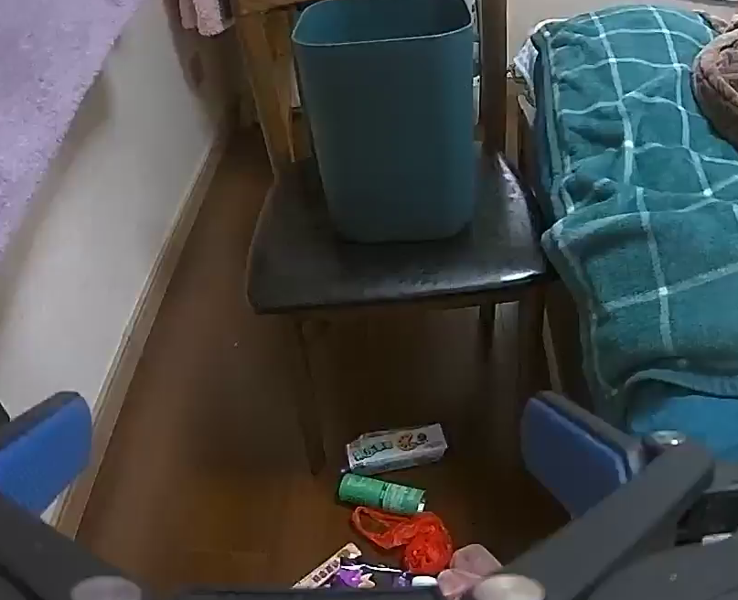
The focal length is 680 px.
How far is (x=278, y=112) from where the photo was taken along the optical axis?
110.2 cm

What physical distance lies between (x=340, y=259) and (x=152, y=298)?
694mm

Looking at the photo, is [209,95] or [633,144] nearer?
[633,144]

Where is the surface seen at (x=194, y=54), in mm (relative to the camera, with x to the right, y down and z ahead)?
(-468, -660, 1721)

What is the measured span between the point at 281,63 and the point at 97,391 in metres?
0.699

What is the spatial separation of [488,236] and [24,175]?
611 mm

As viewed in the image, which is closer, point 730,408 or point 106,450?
point 730,408

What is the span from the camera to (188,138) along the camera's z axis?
1.712m

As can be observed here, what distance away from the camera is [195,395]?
1.320 metres

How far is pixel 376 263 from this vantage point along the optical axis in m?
0.912

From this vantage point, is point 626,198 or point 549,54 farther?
point 549,54

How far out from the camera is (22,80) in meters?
0.755

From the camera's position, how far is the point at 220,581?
1.015 meters

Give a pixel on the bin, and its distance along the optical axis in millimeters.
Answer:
[390,115], 771 millimeters

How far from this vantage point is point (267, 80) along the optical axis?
105.5cm

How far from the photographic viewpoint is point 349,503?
110.6 centimetres

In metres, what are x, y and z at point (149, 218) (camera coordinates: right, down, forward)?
(-0.495, -0.181, 1.484)
